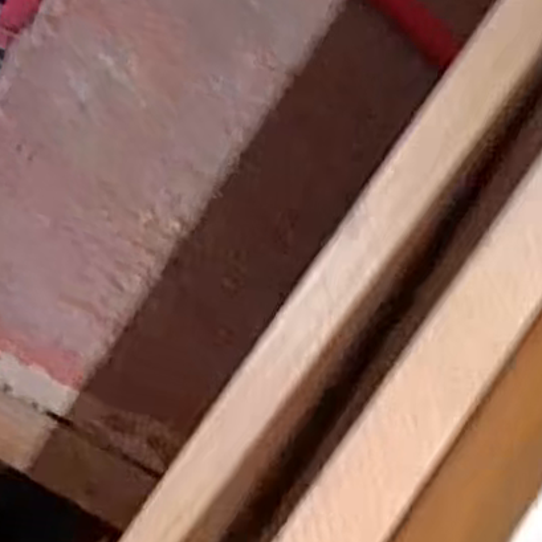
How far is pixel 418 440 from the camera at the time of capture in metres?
0.209

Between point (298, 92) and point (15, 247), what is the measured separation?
0.101m

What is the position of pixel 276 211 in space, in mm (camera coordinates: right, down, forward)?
(2, -19, 279)

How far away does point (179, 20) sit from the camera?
0.988 ft

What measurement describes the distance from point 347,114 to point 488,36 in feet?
0.207

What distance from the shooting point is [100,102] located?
29.8 centimetres

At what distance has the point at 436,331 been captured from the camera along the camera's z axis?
0.209 m

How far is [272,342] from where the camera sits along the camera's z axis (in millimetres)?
229

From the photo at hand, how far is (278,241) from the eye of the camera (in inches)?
10.89

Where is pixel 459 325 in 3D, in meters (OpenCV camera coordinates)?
(0.044, 0.012, 0.210)

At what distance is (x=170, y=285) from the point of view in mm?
279

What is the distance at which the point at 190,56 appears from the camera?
0.977 ft

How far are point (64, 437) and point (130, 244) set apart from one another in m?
0.059

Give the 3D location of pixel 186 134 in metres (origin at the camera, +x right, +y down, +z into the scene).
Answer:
(-0.027, -0.044, 0.291)

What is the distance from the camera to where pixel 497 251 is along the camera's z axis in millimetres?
210
